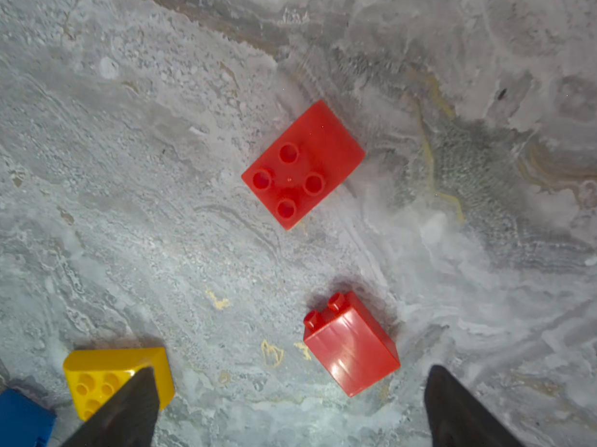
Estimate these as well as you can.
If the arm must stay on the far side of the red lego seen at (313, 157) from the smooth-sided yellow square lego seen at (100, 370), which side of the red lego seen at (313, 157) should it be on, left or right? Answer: right
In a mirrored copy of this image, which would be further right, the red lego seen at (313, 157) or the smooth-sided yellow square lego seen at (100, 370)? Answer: the smooth-sided yellow square lego
